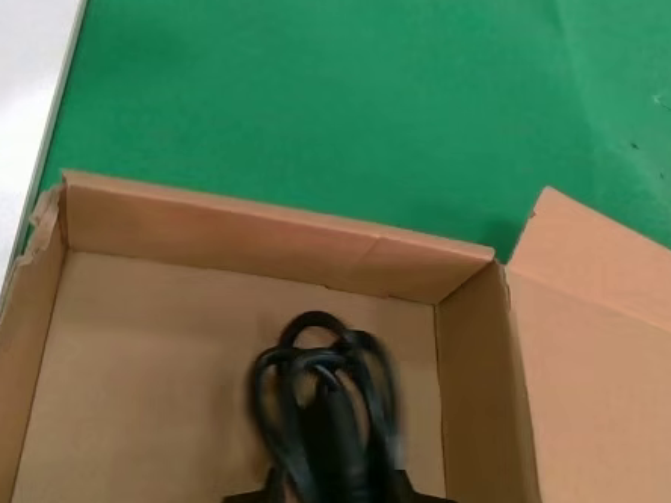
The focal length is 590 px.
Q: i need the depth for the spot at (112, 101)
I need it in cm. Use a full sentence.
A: Measured from the camera, the spot at (112, 101) is 27.1 centimeters away.
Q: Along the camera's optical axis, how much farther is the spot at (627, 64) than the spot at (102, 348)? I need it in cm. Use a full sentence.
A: Relative to the spot at (102, 348), the spot at (627, 64) is further back by 21.0 centimeters.
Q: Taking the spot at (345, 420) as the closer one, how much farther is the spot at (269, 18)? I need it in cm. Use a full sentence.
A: Measured from the camera, the spot at (269, 18) sits behind the spot at (345, 420) by 12.6 centimeters.
